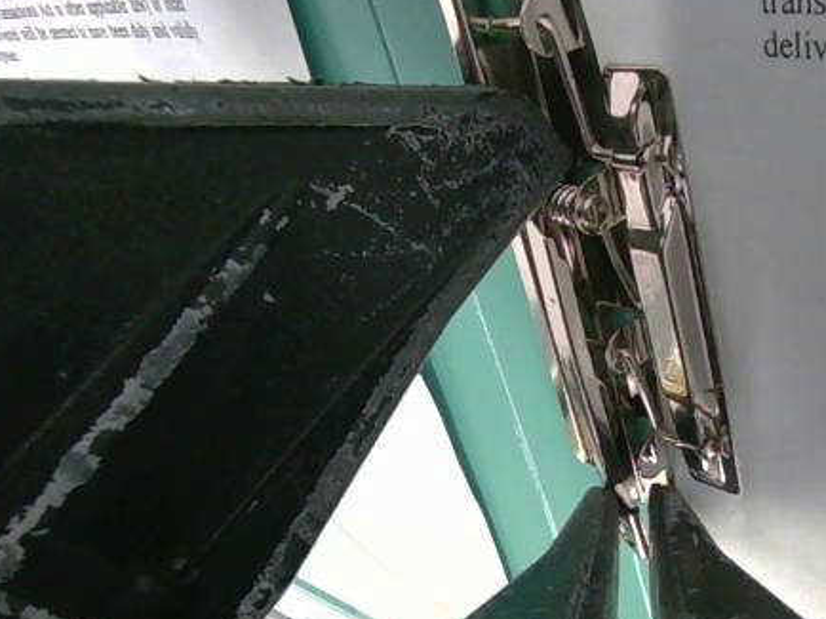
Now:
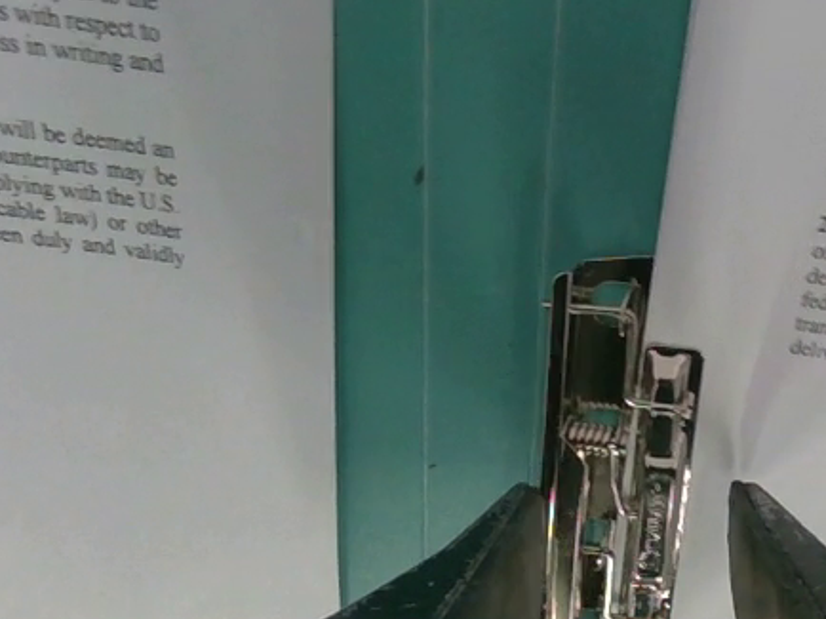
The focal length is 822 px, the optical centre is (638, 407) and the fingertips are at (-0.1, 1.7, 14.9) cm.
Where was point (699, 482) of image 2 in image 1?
[713, 260]
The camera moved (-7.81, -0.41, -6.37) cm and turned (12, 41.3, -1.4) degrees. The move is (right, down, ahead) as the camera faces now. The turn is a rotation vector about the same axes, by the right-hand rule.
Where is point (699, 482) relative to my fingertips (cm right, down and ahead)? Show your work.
Same point in image 1: (713, 260)
Lens distortion: small
Without the rotation = (713, 260) rotated by (-12, -41.3, 1.4) degrees = (43, 422)
Parallax in x = 43 − 699 = -656 px
Pixels from centre = 43 − 638 = -595 px
Depth = (focal length × move right − pixels from centre × move ahead) / parallax = (822 × (-7.81) − (-595) × (-6.37)) / (-656) = (-6419.82 − 3790.15) / (-656) = -10209.97 / (-656) = 15.6 cm
Right of the camera = (x − centre x) × depth / focal length = (699 − 638) × 15.6 / 822 = 1.2 cm
Down from the camera = (y − centre y) × depth / focal length = (482 − 407) × 15.6 / 822 = 1.4 cm
From the fingertips = (right, down, depth) − fingertips = (1.2, 1.4, 15.6) − (-0.1, 1.7, 14.9) = (1.3, -0.3, 0.7) cm
Between the fingers? maybe
